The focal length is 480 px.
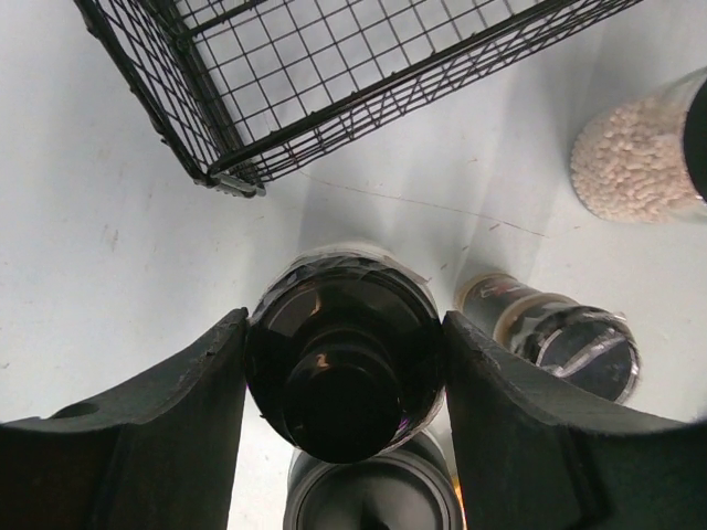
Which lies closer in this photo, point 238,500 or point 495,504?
point 495,504

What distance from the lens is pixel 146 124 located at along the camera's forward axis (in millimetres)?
251

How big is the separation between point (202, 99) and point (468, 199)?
14.6 cm

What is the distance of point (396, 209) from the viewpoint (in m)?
0.257

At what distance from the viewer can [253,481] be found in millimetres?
272

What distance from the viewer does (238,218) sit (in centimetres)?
25.6

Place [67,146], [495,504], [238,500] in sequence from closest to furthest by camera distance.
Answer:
[495,504] → [67,146] → [238,500]

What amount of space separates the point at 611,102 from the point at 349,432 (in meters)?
0.244

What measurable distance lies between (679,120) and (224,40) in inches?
8.31

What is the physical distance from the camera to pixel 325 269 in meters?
0.124

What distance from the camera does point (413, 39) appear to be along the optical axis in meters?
0.249

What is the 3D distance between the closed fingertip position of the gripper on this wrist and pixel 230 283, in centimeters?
12.8

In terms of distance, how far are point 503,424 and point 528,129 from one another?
8.01 inches

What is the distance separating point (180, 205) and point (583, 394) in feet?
0.736

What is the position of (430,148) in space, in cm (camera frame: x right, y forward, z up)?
(4.1, 25.5, 6.3)

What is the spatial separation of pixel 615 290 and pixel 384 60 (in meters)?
0.180

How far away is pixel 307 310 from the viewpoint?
0.392 feet

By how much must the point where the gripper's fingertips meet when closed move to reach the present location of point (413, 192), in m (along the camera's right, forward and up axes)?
(0.033, 0.108, 0.058)

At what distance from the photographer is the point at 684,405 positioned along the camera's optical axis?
0.271 metres

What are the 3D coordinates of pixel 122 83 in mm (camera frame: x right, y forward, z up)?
(-121, 249, 96)

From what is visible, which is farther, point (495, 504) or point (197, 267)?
point (197, 267)

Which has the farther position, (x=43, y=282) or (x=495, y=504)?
(x=43, y=282)

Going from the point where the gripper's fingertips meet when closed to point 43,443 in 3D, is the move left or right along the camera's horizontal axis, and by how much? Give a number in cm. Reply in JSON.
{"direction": "left", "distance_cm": 3.1}

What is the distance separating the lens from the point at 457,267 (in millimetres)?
261

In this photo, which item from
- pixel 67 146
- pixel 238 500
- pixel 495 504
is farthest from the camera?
pixel 238 500

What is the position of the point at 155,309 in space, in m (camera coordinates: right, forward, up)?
(-0.108, 0.260, -0.024)

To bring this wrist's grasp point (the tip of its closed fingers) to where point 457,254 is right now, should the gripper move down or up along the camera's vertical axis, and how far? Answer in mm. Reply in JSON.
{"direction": "up", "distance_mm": 25}
